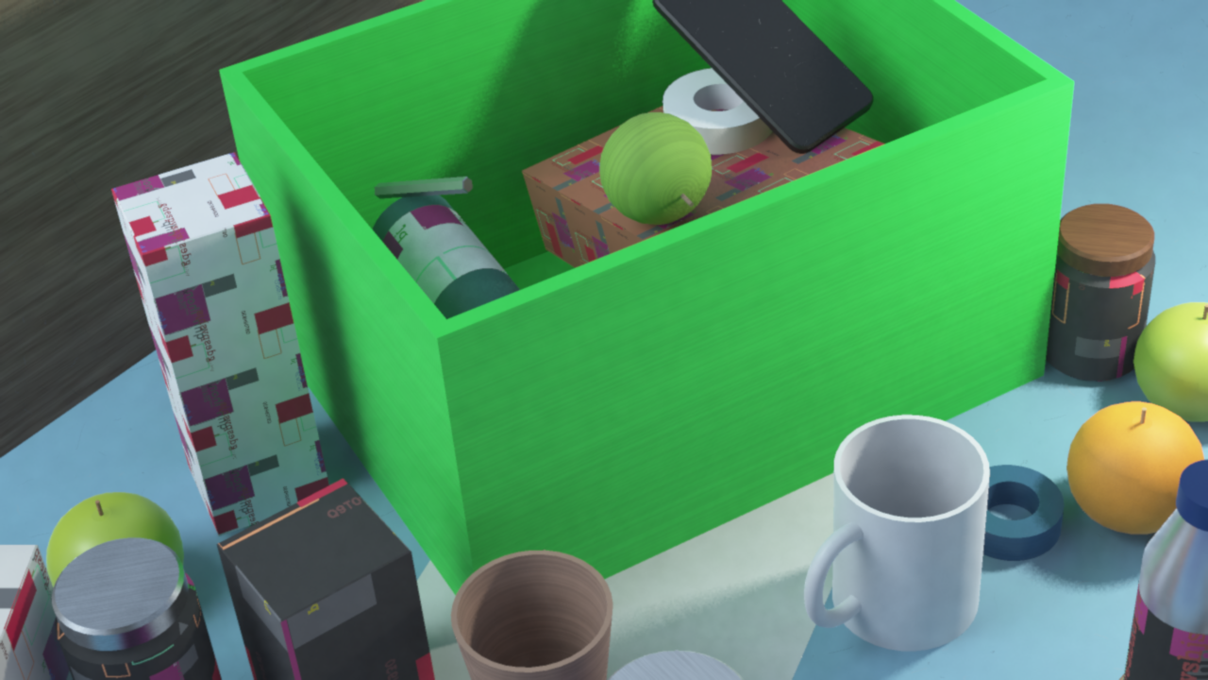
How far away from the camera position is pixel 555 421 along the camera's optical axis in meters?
1.050

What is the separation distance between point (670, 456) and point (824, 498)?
0.395ft

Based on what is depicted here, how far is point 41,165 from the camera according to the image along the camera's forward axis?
143.6cm

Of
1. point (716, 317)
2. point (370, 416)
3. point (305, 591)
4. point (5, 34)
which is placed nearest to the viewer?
point (305, 591)

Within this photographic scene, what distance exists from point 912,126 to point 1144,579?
19.12 inches

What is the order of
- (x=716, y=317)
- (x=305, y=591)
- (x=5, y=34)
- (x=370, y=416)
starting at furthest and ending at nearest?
(x=5, y=34) > (x=370, y=416) > (x=716, y=317) > (x=305, y=591)

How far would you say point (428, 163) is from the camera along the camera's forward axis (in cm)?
128.5

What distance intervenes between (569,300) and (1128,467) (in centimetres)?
33.6

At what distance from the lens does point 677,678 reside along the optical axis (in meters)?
0.933

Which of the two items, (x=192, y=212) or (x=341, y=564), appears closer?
(x=341, y=564)

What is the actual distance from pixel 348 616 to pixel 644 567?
8.63 inches

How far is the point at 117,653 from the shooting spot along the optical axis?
0.951m

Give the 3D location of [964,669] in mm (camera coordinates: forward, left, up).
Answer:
(1075, -196, -179)

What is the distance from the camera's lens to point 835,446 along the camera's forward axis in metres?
1.184

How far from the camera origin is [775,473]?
1169 mm

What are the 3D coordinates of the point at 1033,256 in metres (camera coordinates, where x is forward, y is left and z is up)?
(1.180, -0.257, 0.050)

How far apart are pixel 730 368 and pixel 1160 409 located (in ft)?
0.817

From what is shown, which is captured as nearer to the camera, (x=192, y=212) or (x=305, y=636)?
(x=305, y=636)

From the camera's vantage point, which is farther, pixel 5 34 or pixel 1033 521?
pixel 5 34

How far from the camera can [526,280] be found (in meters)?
1.356

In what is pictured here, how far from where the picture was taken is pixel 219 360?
3.654ft

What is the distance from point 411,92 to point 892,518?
1.411 feet

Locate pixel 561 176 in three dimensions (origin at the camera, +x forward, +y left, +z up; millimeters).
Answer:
(1258, 27, 104)
